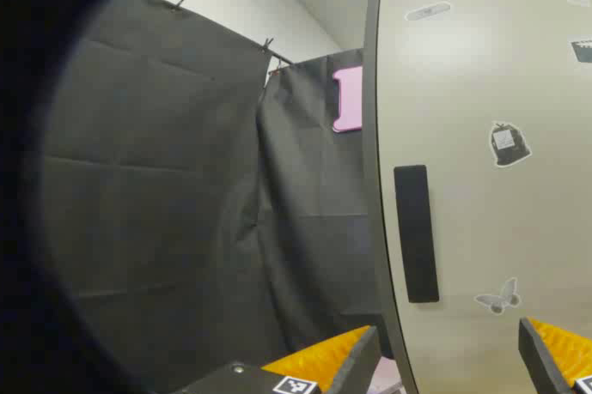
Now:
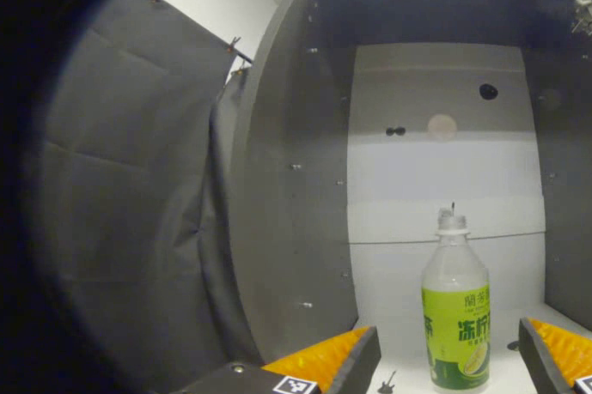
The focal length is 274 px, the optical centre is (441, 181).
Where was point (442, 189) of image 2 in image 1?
hidden
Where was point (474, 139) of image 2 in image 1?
hidden
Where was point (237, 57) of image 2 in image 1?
[272, 57]
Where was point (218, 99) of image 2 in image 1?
[262, 99]
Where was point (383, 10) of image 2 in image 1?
hidden
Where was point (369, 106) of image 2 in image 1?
hidden
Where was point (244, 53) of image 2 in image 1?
[279, 53]
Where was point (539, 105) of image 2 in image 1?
hidden
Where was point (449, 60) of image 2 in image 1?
hidden
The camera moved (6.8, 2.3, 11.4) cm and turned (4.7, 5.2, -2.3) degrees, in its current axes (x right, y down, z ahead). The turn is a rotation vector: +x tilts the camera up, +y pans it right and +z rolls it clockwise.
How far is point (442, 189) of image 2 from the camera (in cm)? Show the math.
In image 1: hidden, so can't triangulate
Estimated depth ≈ 50.2 cm
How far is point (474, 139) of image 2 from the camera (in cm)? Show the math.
In image 1: hidden, so can't triangulate
Estimated depth ≈ 52.2 cm
